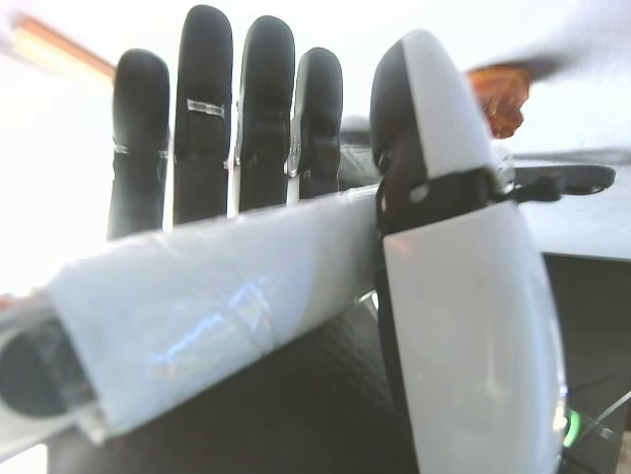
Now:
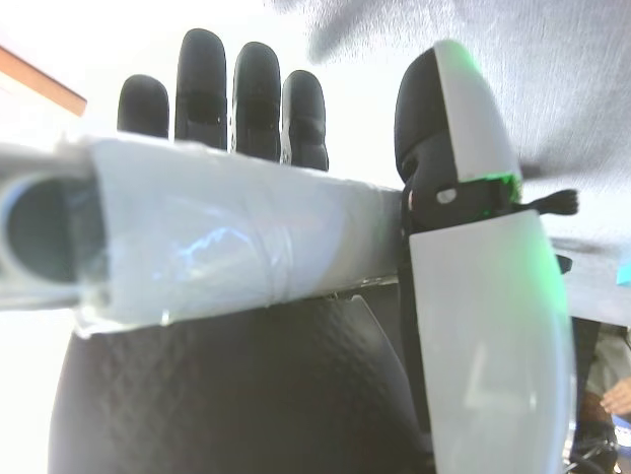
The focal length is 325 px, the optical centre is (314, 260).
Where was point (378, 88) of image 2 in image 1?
out of view
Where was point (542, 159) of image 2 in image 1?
[568, 47]
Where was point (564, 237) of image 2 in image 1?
[603, 147]
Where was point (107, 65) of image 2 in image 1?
[135, 25]
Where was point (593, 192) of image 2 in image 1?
[629, 79]
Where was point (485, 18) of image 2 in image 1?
out of view
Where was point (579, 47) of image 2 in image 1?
out of view
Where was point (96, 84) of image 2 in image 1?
[127, 49]
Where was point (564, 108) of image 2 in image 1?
out of view
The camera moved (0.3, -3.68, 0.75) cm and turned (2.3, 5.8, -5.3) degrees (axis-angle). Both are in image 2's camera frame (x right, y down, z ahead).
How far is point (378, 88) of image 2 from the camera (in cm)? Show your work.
Same point in image 1: out of view, so can't triangulate
Estimated depth ≈ 14.4 cm
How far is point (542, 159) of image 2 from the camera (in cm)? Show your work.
Same point in image 1: (568, 47)
Lens distortion: too large to triangulate
Estimated depth ≈ 16.0 cm
